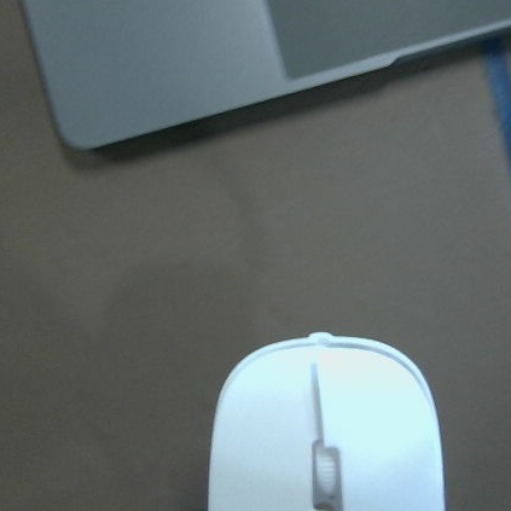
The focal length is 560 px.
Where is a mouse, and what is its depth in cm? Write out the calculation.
Position in the image: (325, 434)
Edge pixels: (213, 428), (439, 428)
Apparent size = 439 - 213 = 226 px
True size ≈ 4.9 cm
Depth = focal length × true size / apparent size = 560 × 4.9 / 226 = 12.1 cm
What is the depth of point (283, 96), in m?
0.215
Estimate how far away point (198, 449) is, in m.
0.219
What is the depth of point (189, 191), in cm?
21.6
